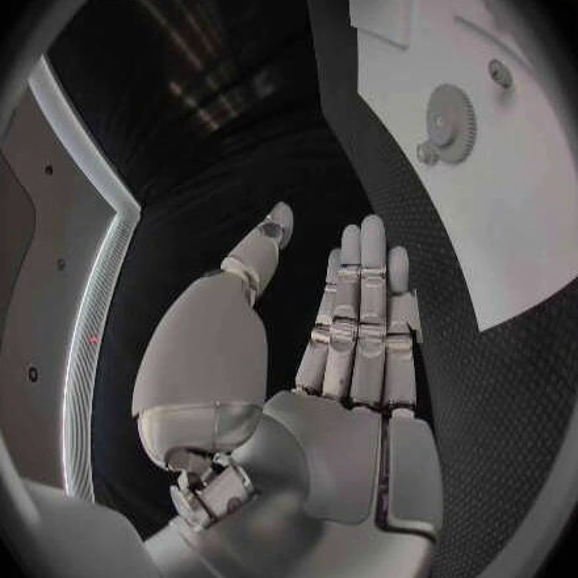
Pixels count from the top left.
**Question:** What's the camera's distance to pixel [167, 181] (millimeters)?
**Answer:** about 1430 millimeters

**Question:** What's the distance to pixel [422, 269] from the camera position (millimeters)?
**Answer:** about 222 millimeters

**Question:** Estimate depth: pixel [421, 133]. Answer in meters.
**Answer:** about 0.146 meters

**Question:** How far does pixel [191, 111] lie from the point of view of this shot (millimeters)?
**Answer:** about 1020 millimeters

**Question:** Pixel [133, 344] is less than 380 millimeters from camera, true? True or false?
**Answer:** false

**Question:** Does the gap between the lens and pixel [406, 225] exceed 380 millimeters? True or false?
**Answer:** false

